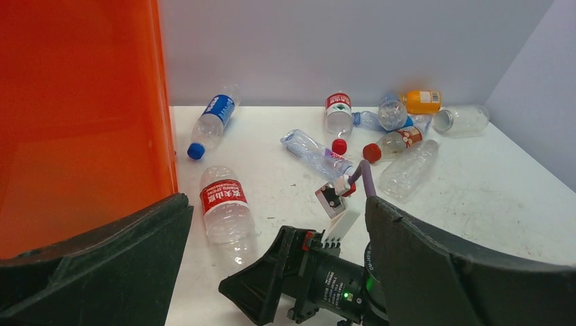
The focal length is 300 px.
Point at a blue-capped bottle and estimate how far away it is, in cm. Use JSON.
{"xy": [210, 123], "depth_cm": 60.8}
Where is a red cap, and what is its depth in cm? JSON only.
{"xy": [373, 153], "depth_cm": 62.9}
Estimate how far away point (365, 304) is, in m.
0.282
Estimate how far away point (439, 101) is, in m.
0.796
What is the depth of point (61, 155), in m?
0.265
